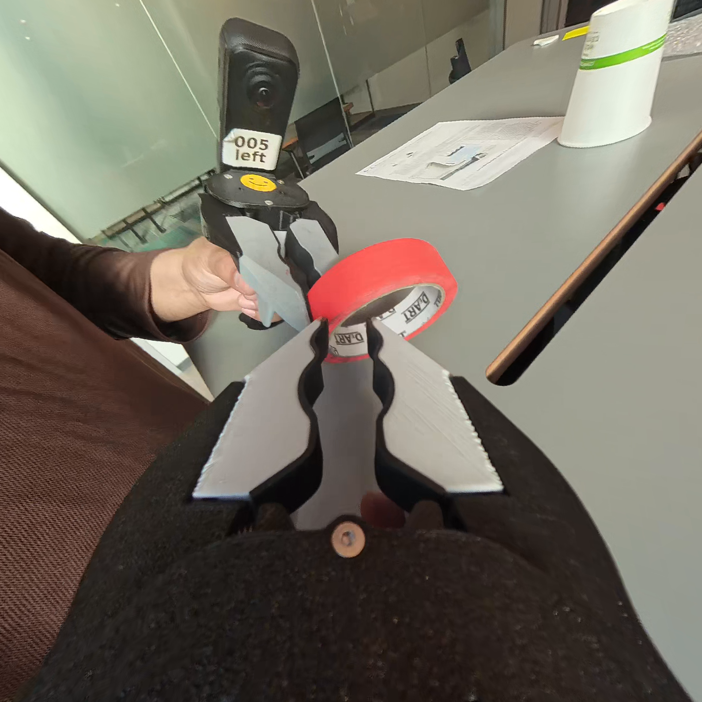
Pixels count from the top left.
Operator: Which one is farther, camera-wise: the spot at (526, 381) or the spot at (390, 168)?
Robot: The spot at (390, 168)
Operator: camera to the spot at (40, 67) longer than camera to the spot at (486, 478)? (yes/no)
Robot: Yes
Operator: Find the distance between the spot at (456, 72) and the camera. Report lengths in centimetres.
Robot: 117.0 cm
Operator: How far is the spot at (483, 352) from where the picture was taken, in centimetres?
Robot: 21.3 cm
